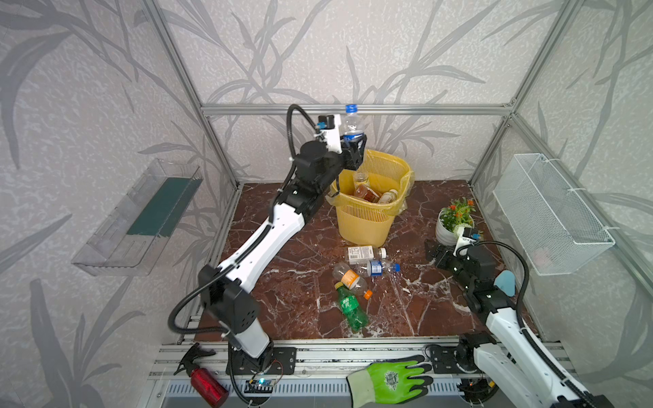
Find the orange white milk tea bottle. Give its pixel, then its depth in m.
(388, 197), 0.931 m
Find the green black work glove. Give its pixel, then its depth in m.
(388, 382), 0.705 m
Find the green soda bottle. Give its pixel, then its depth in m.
(358, 321), 0.773 m
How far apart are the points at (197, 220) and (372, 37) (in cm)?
90.5
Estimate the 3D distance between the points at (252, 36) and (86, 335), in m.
0.903
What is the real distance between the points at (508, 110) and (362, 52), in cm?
60.5
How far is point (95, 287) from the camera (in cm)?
57.6
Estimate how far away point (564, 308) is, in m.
0.771
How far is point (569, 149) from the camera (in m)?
0.757
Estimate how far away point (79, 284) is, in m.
0.544
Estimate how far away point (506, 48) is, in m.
0.821
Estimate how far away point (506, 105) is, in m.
0.947
